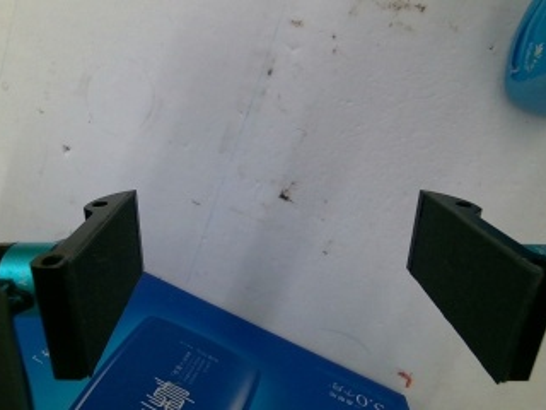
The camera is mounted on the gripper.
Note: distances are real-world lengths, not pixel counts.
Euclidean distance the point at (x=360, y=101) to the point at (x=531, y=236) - 12 centimeters.
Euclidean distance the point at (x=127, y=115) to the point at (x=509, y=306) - 23 centimeters.
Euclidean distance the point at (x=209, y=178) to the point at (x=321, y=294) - 10 centimeters.
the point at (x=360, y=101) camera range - 22 centimeters.
